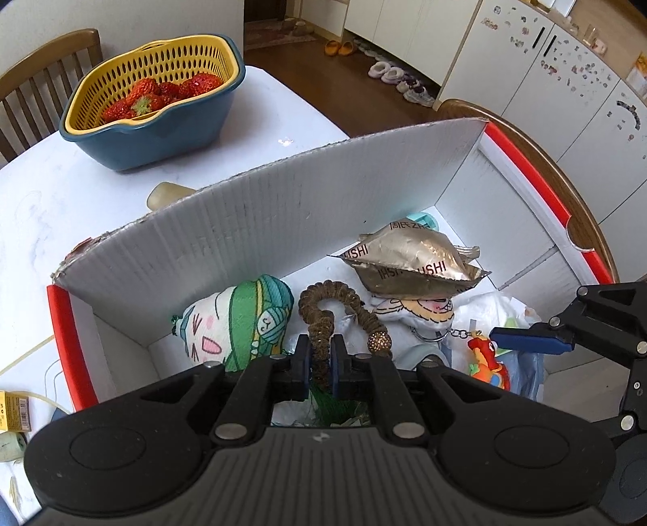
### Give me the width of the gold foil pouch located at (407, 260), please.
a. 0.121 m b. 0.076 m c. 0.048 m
c

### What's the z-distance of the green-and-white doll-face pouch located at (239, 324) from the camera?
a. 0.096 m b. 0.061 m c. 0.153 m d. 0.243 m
c

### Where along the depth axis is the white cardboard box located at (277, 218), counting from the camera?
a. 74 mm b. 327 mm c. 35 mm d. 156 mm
d

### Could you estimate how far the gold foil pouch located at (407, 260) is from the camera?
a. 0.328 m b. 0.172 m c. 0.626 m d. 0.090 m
b

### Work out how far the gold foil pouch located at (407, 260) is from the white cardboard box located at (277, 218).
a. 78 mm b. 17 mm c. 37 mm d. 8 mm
a

